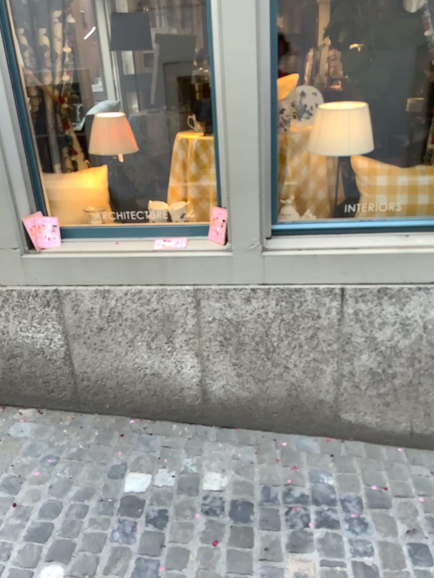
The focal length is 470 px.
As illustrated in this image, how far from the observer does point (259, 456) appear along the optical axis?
2109 mm

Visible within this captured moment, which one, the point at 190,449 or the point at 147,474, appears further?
the point at 190,449

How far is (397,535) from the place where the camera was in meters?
1.77

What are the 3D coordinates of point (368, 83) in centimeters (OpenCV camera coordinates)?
(94, -123, 293)

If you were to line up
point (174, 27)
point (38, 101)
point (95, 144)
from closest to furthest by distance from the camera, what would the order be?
1. point (95, 144)
2. point (38, 101)
3. point (174, 27)

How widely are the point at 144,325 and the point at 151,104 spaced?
6.29 feet

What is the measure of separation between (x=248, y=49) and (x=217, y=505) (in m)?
1.72

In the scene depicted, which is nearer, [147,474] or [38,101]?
[147,474]

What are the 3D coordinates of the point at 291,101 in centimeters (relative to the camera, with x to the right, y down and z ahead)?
(38, -92, 241)

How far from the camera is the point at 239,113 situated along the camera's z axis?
1782 mm

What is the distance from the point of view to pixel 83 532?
5.68ft

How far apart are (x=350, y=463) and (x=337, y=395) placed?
29 cm

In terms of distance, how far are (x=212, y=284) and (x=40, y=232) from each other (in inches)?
31.0

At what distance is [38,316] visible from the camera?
86.3 inches

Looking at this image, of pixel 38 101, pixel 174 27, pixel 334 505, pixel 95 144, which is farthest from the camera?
pixel 174 27

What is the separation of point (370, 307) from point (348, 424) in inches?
23.9

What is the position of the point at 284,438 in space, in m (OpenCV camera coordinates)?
(0.32, 0.73, 2.22)

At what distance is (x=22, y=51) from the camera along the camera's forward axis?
79.7 inches

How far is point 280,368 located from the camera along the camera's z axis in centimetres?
214

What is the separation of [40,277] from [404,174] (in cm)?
166

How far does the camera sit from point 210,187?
220 cm

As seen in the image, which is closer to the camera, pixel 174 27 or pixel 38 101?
pixel 38 101

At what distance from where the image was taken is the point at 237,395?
87.5 inches
